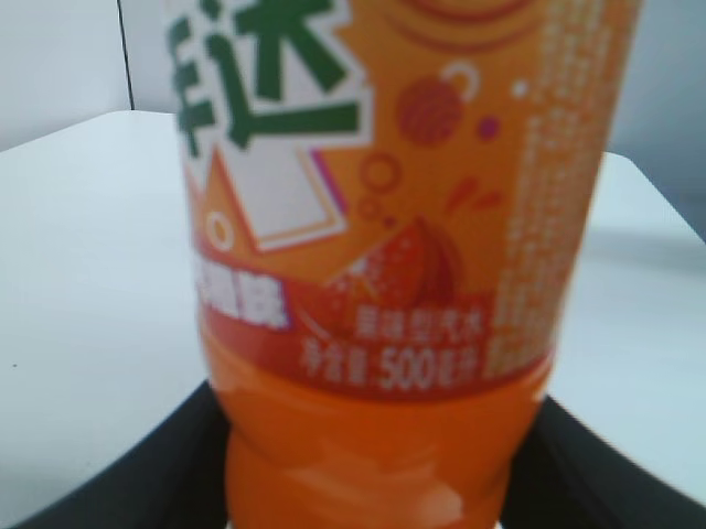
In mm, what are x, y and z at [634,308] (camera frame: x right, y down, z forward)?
(142, 30, 278)

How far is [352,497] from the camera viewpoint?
0.072 meters

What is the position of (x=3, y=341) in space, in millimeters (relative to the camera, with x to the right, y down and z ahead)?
(-145, 38, 225)

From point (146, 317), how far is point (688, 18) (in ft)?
1.647

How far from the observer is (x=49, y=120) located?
0.524 meters

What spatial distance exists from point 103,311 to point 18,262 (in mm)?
69

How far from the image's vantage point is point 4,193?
13.95 inches

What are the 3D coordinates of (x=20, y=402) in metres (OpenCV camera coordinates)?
(-0.121, 0.055, 0.196)

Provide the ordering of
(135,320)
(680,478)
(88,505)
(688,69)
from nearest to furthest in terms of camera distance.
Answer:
(88,505), (680,478), (135,320), (688,69)

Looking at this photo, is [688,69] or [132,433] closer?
[132,433]

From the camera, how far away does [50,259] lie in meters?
0.287

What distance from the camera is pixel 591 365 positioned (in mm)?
232

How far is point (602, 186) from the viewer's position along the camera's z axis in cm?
44.5

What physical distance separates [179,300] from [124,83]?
1.431ft

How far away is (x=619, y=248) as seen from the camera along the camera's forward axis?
1.117 feet

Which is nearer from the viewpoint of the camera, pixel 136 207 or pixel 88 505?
pixel 88 505

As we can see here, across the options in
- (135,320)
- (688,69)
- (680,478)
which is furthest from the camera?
(688,69)

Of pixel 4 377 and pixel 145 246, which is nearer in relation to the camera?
pixel 4 377

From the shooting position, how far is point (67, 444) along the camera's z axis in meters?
0.182

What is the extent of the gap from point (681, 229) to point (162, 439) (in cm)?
39.9

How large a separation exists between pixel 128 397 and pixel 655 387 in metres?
0.208

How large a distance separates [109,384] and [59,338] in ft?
0.132

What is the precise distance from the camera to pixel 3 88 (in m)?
0.470
